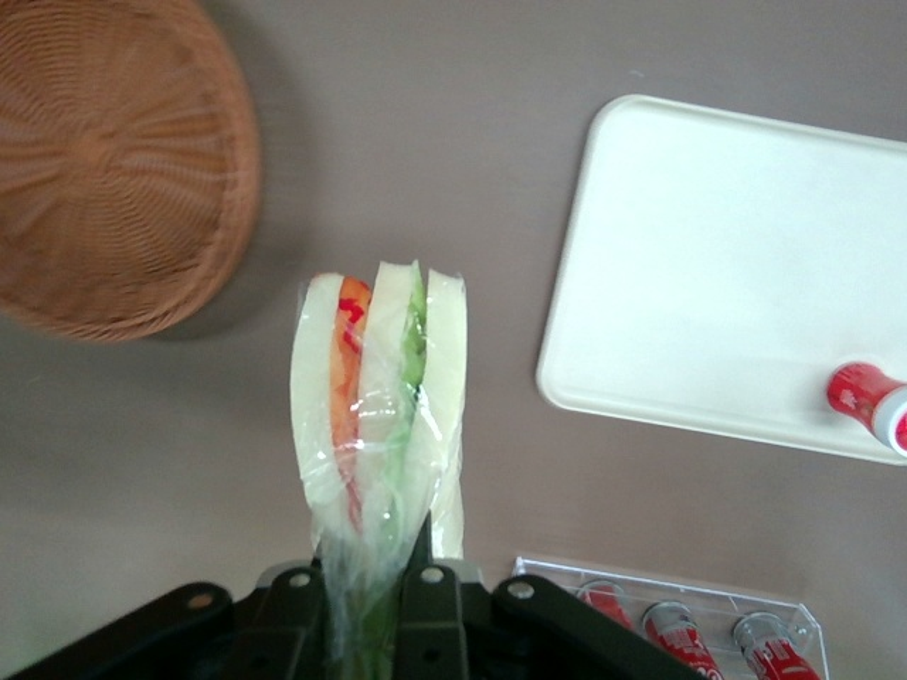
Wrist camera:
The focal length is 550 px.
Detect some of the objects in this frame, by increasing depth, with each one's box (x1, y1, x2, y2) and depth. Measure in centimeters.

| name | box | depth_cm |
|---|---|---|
| brown wicker basket | [0, 0, 261, 341] | 43.7 |
| red soda can | [826, 363, 907, 455] | 45.6 |
| white tray | [537, 95, 907, 465] | 46.4 |
| red soda can | [643, 602, 724, 680] | 54.5 |
| clear plastic container | [513, 557, 830, 680] | 57.0 |

